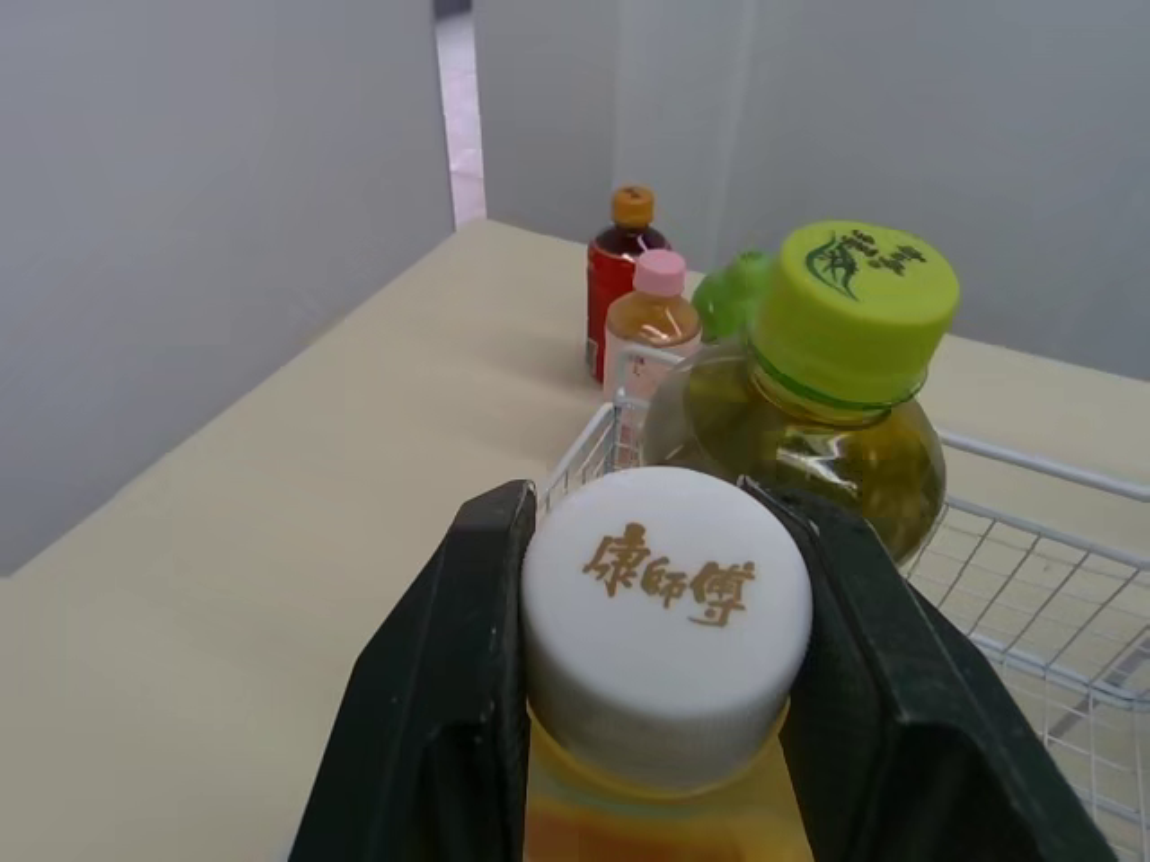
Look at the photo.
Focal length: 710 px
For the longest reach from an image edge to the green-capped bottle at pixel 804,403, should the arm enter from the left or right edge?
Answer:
left
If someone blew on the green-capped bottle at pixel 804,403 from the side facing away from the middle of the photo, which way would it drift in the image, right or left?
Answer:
left
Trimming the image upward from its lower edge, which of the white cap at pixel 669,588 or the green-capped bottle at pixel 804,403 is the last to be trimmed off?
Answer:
the green-capped bottle
